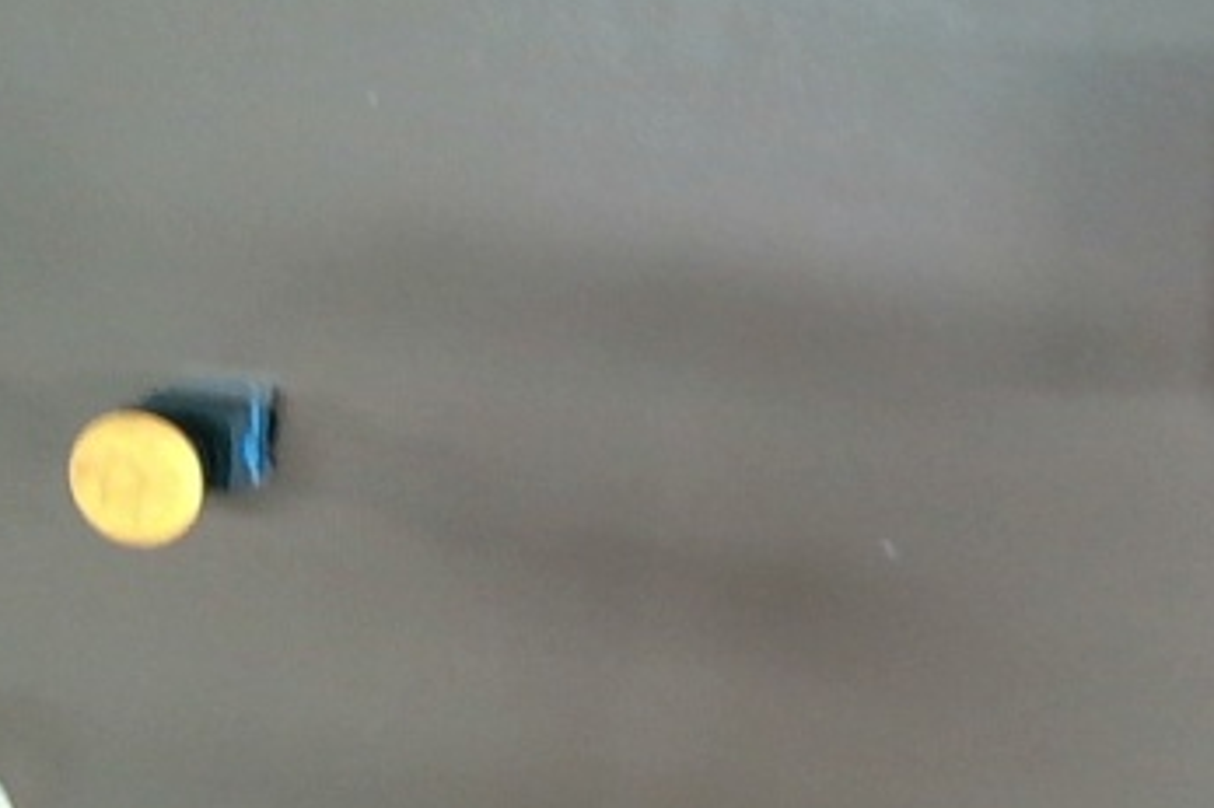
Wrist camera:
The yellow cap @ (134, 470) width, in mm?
Approx. 38mm
